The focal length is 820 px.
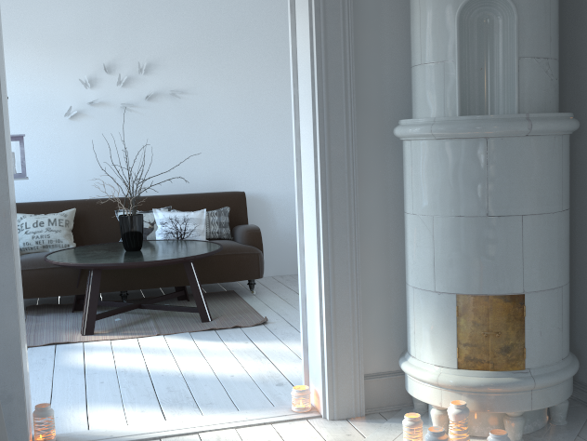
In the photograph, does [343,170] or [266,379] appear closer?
[343,170]

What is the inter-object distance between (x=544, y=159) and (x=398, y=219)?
2.55 feet

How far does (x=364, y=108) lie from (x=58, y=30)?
4279 millimetres

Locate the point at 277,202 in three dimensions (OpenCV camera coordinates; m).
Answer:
(-0.15, -0.17, 7.75)

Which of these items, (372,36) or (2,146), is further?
(372,36)

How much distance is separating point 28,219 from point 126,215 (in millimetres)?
1138

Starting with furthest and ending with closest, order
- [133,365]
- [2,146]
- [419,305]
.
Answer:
[133,365] > [419,305] > [2,146]

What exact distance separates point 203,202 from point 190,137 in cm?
63

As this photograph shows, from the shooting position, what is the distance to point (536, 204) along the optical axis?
327 cm

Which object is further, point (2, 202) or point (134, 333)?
point (134, 333)

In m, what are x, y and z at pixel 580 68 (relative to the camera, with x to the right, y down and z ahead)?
(1.31, -0.69, 3.74)

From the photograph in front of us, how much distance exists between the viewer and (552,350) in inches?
133

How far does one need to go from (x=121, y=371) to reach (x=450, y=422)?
85.0 inches

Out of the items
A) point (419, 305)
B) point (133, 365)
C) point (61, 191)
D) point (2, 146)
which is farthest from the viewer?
point (61, 191)

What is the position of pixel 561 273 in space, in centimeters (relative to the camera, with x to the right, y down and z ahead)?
(111, 22, 338)

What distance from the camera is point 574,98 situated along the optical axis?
381cm

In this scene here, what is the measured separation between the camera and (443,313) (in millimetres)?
3382

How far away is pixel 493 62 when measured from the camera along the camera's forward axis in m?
3.36

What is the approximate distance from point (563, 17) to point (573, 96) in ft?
1.24

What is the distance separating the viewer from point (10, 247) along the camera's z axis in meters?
3.29

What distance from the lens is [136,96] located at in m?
7.34

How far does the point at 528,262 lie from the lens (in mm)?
3281

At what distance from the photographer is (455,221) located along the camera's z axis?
3.31 metres
